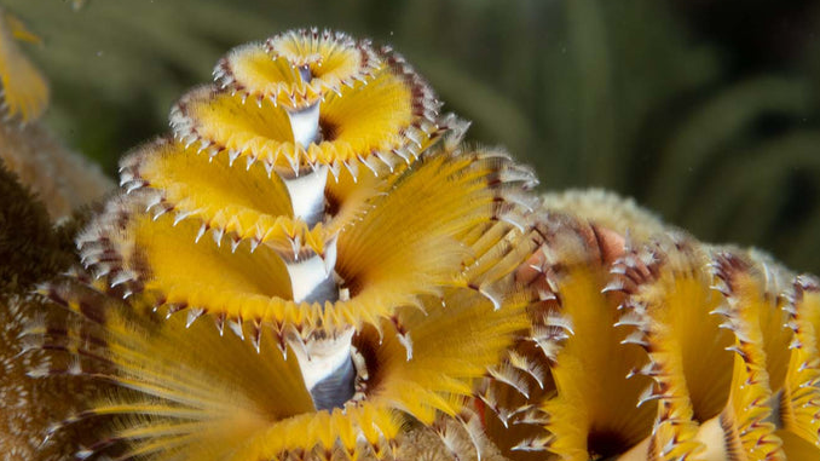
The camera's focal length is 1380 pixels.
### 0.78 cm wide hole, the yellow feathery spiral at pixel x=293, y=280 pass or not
No.

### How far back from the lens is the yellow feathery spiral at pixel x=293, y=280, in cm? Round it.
5

